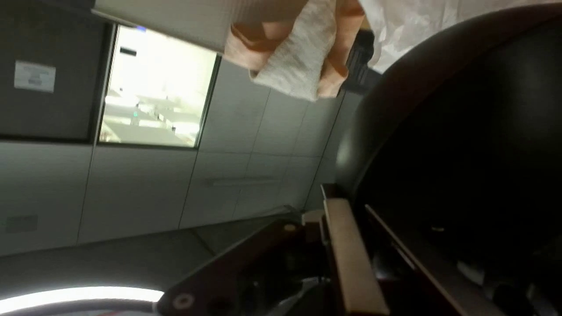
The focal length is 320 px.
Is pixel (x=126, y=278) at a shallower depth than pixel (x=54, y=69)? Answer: No.
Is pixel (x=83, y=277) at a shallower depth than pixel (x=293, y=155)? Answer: Yes.
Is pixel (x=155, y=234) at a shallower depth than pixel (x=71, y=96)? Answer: No.
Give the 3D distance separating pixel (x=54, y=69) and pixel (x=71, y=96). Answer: ~0.23 m.
